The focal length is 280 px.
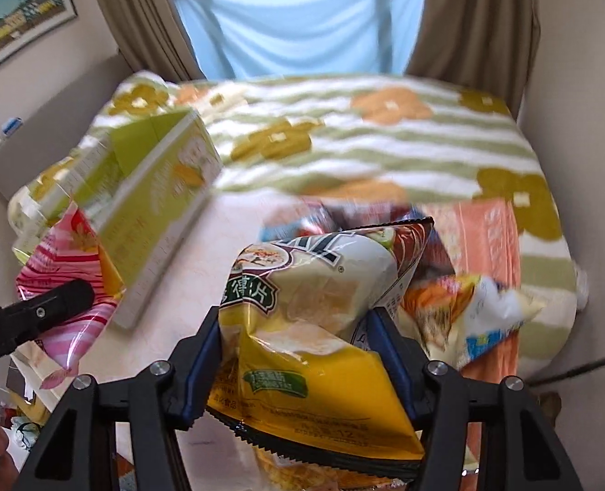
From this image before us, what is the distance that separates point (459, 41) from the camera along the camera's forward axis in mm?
797

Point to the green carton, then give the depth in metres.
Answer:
(158, 204), 0.304 metres

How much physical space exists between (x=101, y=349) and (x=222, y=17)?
1592 millimetres

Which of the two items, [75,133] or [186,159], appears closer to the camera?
[186,159]

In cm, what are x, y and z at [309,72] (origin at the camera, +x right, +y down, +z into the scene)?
(4.1, -92.6, 128.9)

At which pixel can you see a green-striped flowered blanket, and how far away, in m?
(341, 145), 0.735 m

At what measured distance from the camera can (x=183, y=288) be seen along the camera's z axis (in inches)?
12.77

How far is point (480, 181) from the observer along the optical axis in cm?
57.9

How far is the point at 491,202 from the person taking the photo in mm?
314

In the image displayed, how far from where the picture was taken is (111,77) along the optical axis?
1.09 meters

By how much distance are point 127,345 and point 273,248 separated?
0.30 meters

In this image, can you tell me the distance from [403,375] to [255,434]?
5.3 cm

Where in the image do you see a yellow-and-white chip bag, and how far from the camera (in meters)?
(313, 336), 0.087 meters

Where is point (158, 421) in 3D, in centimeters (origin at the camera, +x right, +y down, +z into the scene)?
(-3.5, 4.3, 5.1)

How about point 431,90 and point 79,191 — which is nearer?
point 79,191

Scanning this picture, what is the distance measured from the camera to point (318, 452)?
68 mm

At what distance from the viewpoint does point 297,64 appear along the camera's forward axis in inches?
49.80

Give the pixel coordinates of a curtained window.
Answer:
[300,8]

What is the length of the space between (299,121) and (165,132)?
547 mm

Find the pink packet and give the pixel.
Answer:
(63,268)

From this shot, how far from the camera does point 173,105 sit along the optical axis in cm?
107.7

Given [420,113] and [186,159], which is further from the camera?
[420,113]
